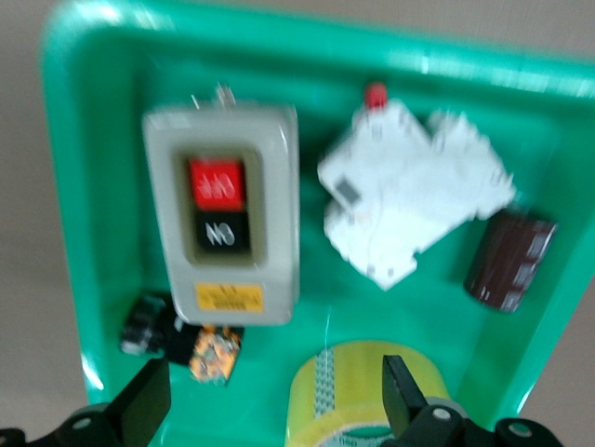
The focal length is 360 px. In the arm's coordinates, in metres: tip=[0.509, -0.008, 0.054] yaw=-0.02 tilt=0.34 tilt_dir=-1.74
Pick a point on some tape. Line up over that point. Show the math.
Tape: pixel (336, 398)
Going straight down, the gripper lands at: (288, 289)
Error right in the image ~ 0.029 m
Error up in the image ~ -0.045 m
Image right, in the arm's axes = (cos(yaw), sin(yaw)) = (cos(-0.02), sin(-0.02)) = (1.000, -0.020)
Image up, in the arm's axes = (-sin(yaw), cos(yaw)) = (0.020, 1.000)
Move = error right * image right + error up * image up = 0.029 * (1.000, -0.020) + (-0.045) * (0.020, 1.000) = (0.028, -0.046) m
Target = tip + move = (0.509, -0.008) + (0.028, -0.046) = (0.537, -0.054) m
Distance to move = sqrt(0.028**2 + (-0.046)**2) = 0.054 m
Already lined up (within 0.02 m)? 0.054 >= 0.02, so no
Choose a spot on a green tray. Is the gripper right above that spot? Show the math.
Green tray: pixel (121, 60)
Going straight down, the gripper lands at: (288, 289)
Error right in the image ~ -0.071 m
Error up in the image ~ 0.128 m
Image right, in the arm's axes = (cos(yaw), sin(yaw)) = (cos(-0.02), sin(-0.02)) = (1.000, -0.020)
Image up, in the arm's axes = (-sin(yaw), cos(yaw)) = (0.020, 1.000)
Move = error right * image right + error up * image up = -0.071 * (1.000, -0.020) + 0.128 * (0.020, 1.000) = (-0.068, 0.129) m
Target = tip + move = (0.509, -0.008) + (-0.068, 0.129) = (0.441, 0.121) m
Distance to move = sqrt((-0.068)**2 + 0.129**2) = 0.146 m
Lined up (within 0.02 m)? 0.146 >= 0.02, so no
